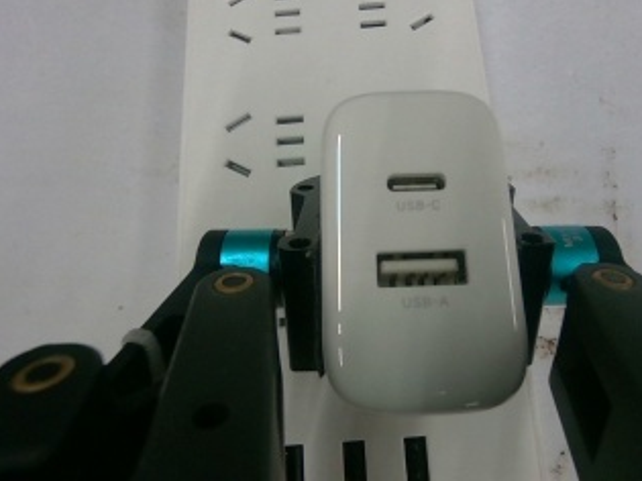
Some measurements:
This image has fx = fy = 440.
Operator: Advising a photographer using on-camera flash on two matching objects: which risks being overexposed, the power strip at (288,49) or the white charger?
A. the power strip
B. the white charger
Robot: B.
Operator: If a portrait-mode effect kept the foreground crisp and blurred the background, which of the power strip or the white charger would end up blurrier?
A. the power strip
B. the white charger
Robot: A.
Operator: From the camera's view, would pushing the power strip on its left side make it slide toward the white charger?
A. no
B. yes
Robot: B.
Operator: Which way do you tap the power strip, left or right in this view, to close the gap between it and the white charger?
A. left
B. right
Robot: B.
